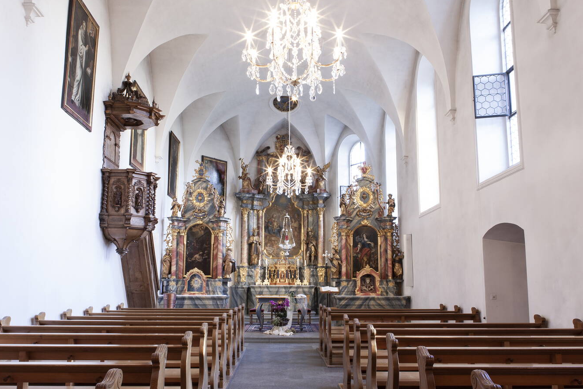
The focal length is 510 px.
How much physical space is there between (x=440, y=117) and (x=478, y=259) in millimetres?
3731

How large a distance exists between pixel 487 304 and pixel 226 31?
342 inches

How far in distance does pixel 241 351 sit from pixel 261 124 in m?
11.2

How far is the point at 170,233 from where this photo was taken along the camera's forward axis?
15541 mm

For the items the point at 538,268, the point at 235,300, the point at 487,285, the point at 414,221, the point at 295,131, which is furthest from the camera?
the point at 295,131

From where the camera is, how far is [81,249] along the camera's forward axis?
8.46 meters

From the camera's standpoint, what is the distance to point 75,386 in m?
4.98

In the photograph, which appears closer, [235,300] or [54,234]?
[54,234]

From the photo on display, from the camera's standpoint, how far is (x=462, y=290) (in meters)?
10.2

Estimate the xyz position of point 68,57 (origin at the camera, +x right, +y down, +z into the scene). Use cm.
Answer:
(-349, -214, 791)

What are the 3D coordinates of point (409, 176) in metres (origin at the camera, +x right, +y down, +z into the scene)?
(3.34, -0.52, 14.31)

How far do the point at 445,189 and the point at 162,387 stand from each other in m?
9.01

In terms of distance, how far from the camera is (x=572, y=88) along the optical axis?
6.42 m

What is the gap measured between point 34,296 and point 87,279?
1974 mm

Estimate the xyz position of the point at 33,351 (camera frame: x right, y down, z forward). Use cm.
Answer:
(-208, 126, 406)

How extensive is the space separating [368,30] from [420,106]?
2455 mm

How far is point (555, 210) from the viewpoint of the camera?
6.84 metres

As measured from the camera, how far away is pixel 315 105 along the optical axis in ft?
60.4

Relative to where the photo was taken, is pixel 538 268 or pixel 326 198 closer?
pixel 538 268

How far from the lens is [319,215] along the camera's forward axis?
19.6m

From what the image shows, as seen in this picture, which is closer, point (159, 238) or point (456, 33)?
point (456, 33)

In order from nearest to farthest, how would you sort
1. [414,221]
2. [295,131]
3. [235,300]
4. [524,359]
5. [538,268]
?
1. [524,359]
2. [538,268]
3. [414,221]
4. [235,300]
5. [295,131]

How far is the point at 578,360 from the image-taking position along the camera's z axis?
4.27 m
